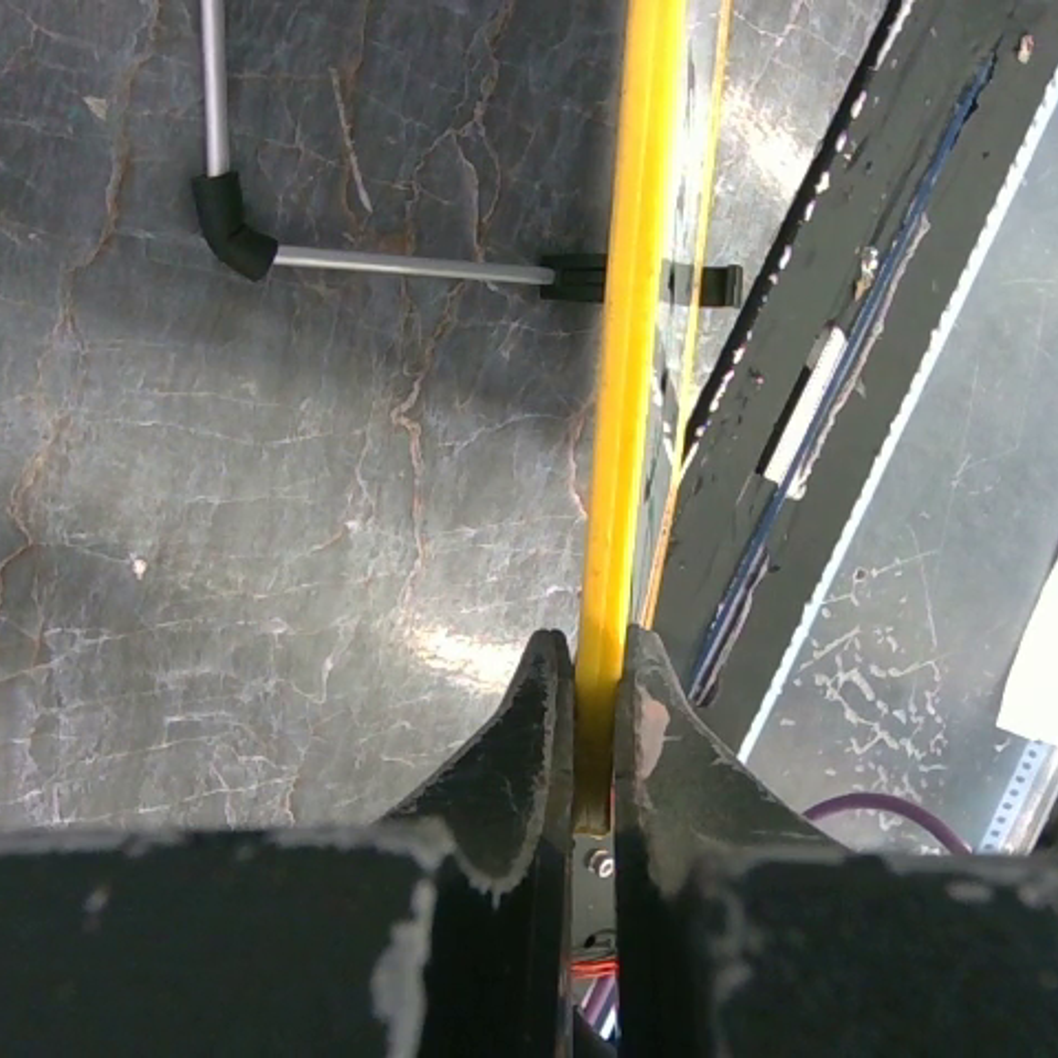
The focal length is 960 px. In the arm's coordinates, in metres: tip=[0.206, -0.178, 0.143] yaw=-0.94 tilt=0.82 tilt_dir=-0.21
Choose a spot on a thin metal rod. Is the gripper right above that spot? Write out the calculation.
Thin metal rod: pixel (389, 265)
Spot straight below the gripper: (268, 454)
Offset right in the image ≈ 0.037 m
Offset up in the image ≈ 0.046 m
Image right, in the arm's axes = (cos(yaw), sin(yaw)) = (cos(-0.94), sin(-0.94)) = (0.590, -0.808)
Image up, in the arm's axes = (-sin(yaw), cos(yaw)) = (0.808, 0.590)
Move = offset right * image right + offset up * image up = 0.037 * (0.590, -0.808) + 0.046 * (0.808, 0.590) = (0.059, -0.003) m
Goal = tip + move = (0.206, -0.178) + (0.059, -0.003) = (0.265, -0.181) m
Length of the move = sqrt(0.059^2 + (-0.003)^2) = 0.059 m
Lined up (within 0.02 m)? 0.059 >= 0.02, so no
